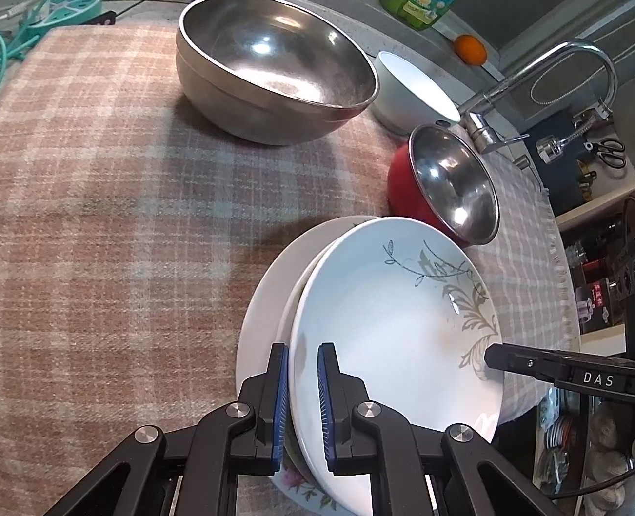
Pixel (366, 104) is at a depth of 7 in.
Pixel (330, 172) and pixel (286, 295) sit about 5 in from each other.
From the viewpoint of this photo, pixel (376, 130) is 11 in away.
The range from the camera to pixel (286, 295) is 6 in.
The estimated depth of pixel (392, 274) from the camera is 7 in.
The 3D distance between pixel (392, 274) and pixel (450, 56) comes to 20 in.
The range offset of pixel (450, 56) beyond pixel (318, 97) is 9 in.
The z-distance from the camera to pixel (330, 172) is 9 in.
